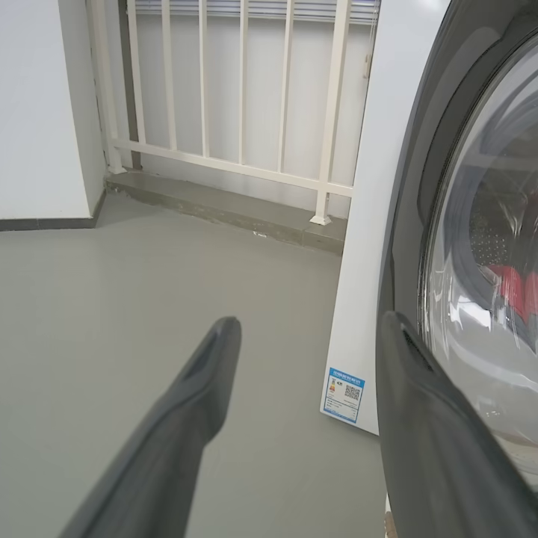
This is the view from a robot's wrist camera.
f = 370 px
(1) Asked to hand over the right-hand one of the two as seen in the picture, which would you give, the blue label sticker seen at (344, 393) or the pale railing seen at (240, 97)?
Solution: the blue label sticker
(2) If I tell you to grab whichever is farther right in the image, which do you take, the pale railing seen at (240, 97) or the blue label sticker seen at (344, 393)?
Solution: the blue label sticker
